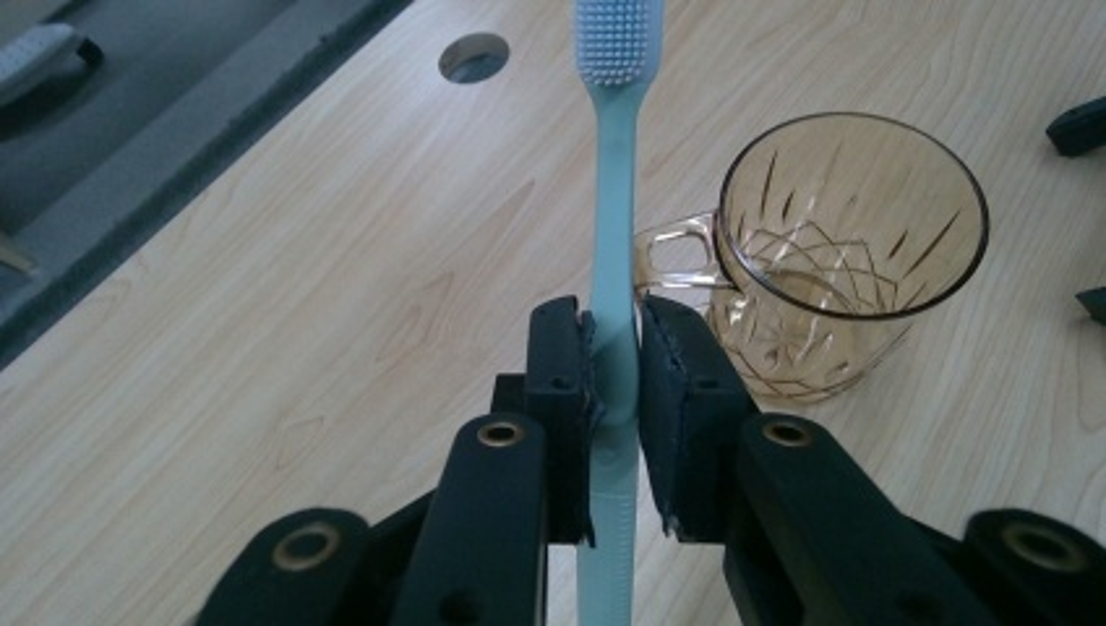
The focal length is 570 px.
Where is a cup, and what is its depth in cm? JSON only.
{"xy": [843, 233], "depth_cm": 23.8}
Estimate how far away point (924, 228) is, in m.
0.20
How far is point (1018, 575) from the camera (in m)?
0.05
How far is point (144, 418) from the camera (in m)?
0.30
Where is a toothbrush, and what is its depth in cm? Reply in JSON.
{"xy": [601, 58], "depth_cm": 9.7}
